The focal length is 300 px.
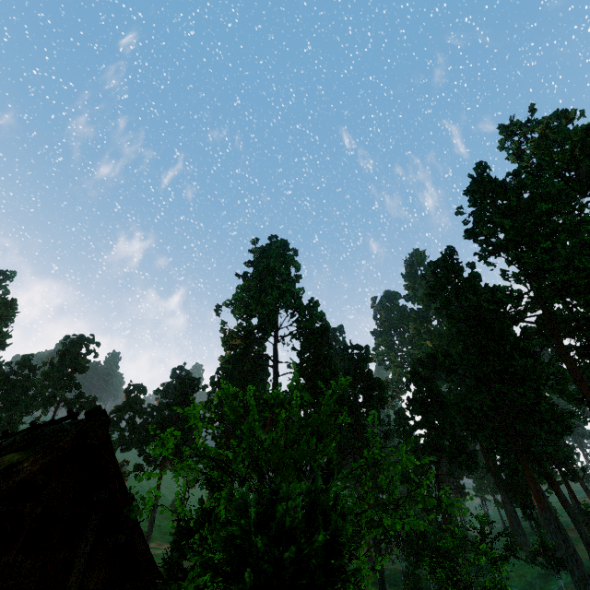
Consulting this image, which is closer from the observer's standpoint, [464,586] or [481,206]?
[464,586]

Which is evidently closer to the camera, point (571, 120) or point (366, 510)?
point (366, 510)

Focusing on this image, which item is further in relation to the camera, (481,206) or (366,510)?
(481,206)

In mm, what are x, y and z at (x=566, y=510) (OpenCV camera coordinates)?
(25769, 20431, 28000)

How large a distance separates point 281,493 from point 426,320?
79.7 meters

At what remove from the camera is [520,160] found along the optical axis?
4716cm

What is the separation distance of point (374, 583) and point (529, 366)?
113ft

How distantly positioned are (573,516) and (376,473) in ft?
124

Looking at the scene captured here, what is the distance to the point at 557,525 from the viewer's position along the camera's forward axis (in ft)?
79.4

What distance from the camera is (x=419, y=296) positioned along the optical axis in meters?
74.6

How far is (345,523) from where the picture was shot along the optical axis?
259 centimetres

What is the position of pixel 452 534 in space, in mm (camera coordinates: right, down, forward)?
(15010, 22846, 28172)

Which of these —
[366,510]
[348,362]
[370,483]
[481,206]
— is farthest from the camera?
[348,362]

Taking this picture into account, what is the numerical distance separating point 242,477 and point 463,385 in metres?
58.8

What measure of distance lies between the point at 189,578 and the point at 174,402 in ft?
159

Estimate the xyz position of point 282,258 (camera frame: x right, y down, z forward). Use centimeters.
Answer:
(-227, -665, 5391)

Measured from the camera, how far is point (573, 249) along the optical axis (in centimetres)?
2533

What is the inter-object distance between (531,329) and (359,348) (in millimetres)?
22589

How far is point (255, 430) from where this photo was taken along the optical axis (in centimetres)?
842

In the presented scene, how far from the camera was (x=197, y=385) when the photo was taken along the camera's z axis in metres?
51.8

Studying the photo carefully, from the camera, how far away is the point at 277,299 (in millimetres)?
46312

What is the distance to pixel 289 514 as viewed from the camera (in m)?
2.46

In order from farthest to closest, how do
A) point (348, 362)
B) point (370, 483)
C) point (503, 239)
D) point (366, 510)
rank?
point (348, 362), point (503, 239), point (370, 483), point (366, 510)
